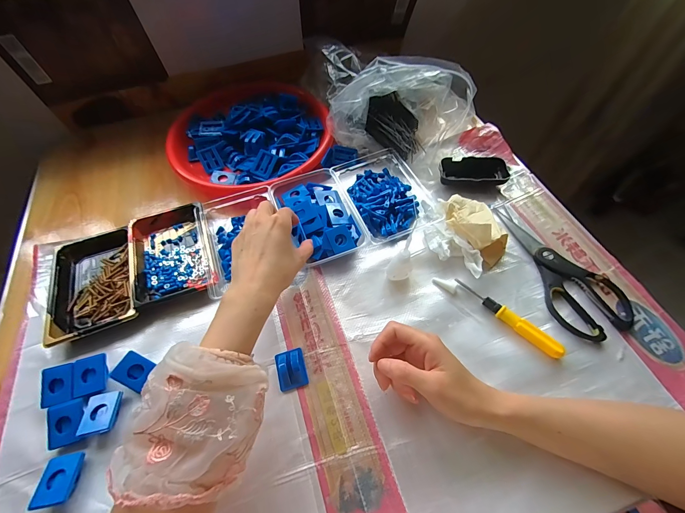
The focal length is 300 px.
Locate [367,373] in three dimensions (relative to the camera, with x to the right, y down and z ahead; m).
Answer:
(0.030, 0.140, 0.362)

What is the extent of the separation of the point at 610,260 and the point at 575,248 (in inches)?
1.78

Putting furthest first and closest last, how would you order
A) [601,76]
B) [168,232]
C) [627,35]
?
1. [601,76]
2. [627,35]
3. [168,232]

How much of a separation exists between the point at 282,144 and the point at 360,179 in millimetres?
155

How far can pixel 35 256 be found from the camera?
46.0cm

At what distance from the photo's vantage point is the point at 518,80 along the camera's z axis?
1.28m

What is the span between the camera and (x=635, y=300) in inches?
16.11

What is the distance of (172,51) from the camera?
59.8cm

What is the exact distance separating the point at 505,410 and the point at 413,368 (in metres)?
0.10

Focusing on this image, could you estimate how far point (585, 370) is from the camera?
0.36 meters

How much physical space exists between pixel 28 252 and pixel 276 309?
1.339 feet

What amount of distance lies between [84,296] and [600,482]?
0.65 meters

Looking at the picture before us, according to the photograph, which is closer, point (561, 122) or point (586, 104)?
point (586, 104)

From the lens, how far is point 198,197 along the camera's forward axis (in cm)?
53.1

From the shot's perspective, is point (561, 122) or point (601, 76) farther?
point (561, 122)

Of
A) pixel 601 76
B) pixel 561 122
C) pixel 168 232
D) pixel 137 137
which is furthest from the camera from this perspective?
pixel 561 122

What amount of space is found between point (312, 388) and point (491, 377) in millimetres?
214

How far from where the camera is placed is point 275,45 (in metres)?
0.64

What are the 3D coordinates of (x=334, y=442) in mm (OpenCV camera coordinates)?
(-9, 201, 327)

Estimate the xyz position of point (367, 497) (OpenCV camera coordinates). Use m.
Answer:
(0.025, 0.239, 0.300)

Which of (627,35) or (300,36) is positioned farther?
(627,35)

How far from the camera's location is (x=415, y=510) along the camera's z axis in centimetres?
29.5

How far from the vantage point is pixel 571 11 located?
992mm
